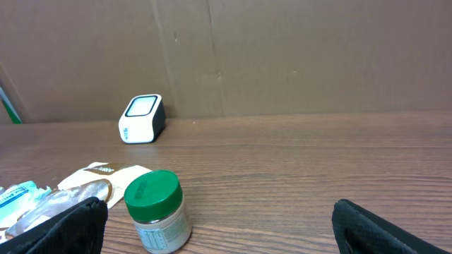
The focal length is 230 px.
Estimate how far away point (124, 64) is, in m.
0.67
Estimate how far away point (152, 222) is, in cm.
25.6
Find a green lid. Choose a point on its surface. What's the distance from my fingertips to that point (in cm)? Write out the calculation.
Where the fingertips would meet: at (223, 210), depth ≈ 9.5 cm
Green lid: at (152, 194), depth ≈ 26.3 cm
Ahead = object depth − fingertip depth = 26.3 − 9.5 = 16.8 cm
Right of the fingertips ≈ -8.2 cm
Down from the fingertips ≈ 4.4 cm
Total distance = √(ahead² + right² + down²) = √(16.8² + (-8.2)² + 4.4²) = 19.2 cm
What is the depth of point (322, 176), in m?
0.38
